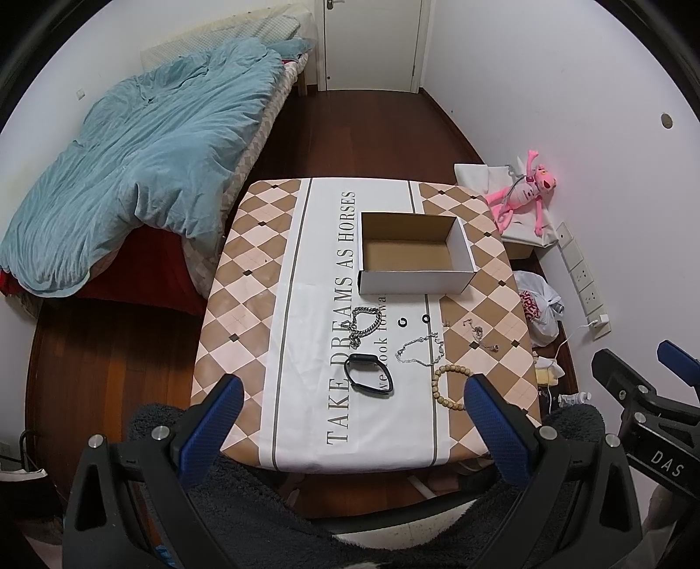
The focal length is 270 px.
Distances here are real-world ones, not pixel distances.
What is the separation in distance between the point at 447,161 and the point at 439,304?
132.8 centimetres

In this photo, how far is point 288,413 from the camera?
347 mm

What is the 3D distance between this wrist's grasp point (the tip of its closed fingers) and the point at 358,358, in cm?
23.9

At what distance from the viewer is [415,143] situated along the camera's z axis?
1.459 metres

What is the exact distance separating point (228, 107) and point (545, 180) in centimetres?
109.0

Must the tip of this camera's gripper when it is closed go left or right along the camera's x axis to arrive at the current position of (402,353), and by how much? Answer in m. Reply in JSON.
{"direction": "right", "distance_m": 0.077}

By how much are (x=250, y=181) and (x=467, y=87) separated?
144.0cm

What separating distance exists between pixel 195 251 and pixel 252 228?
0.144 metres

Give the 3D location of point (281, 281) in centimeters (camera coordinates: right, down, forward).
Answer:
(-11.8, -2.6, 44.7)

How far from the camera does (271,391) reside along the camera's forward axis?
0.361 m

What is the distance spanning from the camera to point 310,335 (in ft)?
1.325

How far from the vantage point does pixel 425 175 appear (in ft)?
4.269

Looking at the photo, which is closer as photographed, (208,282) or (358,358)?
(358,358)

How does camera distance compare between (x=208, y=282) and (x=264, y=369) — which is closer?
(x=264, y=369)

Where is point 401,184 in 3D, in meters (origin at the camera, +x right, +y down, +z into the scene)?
(0.117, -0.261, 0.575)

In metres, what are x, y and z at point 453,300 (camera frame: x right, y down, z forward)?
(0.174, 0.006, 0.436)

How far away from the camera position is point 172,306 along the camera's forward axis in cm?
65.4

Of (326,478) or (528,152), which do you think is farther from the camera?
(528,152)

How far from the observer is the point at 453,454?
1.044ft

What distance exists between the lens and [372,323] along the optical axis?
41.5 cm

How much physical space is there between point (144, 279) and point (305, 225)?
0.487 metres

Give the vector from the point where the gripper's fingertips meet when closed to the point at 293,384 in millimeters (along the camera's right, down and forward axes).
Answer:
(-83, 92, 237)

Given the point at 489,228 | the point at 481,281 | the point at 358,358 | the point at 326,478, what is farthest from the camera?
the point at 326,478

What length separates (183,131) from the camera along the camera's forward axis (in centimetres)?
45.1

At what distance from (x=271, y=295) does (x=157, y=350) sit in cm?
74.8

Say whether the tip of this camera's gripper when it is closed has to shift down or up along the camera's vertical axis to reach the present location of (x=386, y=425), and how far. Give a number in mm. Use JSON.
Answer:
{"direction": "down", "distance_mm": 144}

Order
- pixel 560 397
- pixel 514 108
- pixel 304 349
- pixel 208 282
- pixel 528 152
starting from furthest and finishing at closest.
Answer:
pixel 514 108
pixel 528 152
pixel 560 397
pixel 208 282
pixel 304 349
